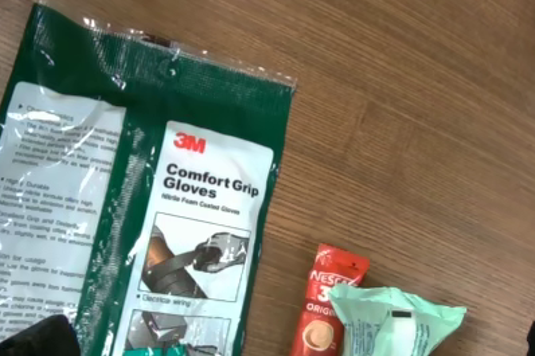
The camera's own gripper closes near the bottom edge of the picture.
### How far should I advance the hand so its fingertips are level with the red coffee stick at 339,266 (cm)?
Approximately 13.5 centimetres

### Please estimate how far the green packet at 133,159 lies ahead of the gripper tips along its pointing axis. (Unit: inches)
Approximately 4.9 inches

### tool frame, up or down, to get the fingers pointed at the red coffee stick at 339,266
Down

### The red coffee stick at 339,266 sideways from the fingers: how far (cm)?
Right 1.9 centimetres

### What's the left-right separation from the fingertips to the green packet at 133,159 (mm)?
Left 84 millimetres

